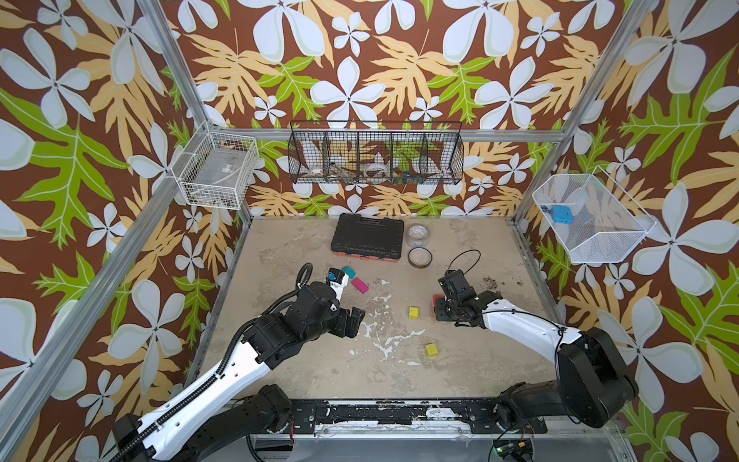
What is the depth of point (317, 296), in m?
0.519
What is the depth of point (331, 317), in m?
0.614
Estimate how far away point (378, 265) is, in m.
1.069
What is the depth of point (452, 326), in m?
0.928
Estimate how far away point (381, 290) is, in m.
1.003
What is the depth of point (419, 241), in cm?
110.9
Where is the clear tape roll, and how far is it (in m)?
(417, 235), 1.165 m
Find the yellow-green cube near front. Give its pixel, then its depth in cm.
(432, 350), 85.0 cm
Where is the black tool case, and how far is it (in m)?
(354, 235), 1.110 m
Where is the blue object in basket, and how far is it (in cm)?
(562, 214), 87.2 cm
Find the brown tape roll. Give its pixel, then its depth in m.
(415, 266), 1.070 m
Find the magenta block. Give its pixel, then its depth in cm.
(361, 287), 101.0 cm
